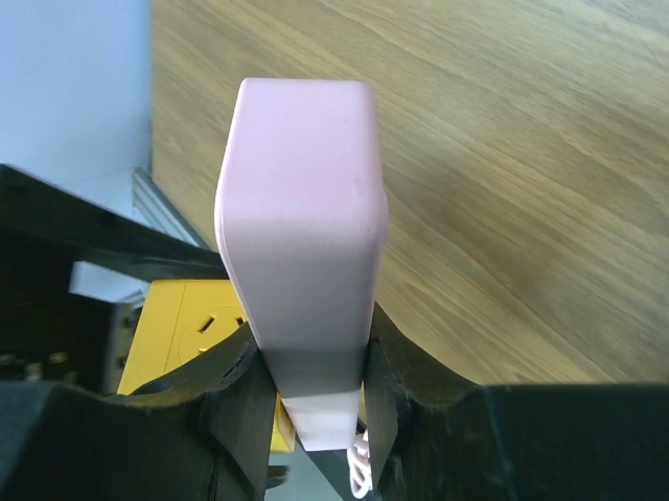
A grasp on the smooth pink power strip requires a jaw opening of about 3 cm.
